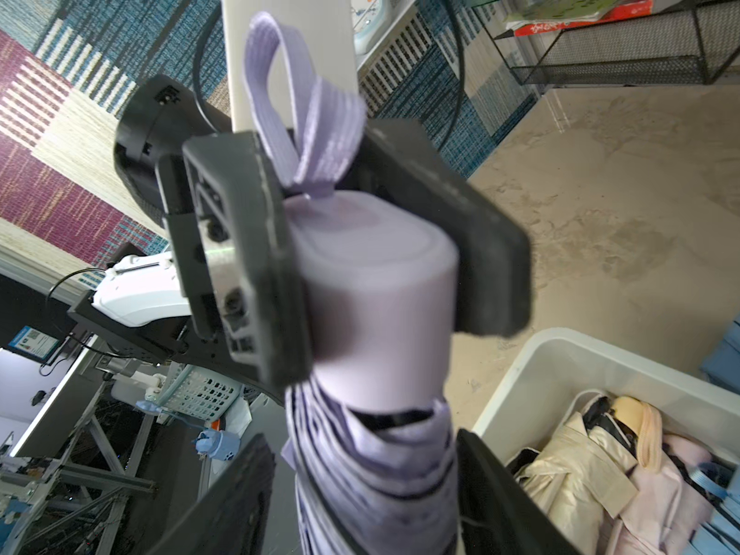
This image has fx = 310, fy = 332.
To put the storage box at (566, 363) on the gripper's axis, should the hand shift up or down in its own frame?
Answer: down
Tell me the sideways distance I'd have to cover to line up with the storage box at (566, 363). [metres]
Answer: 0.192 m to the right
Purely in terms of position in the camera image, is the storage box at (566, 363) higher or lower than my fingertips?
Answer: higher
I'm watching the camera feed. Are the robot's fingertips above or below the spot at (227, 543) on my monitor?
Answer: above
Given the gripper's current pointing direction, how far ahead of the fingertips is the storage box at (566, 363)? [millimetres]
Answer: 169 mm
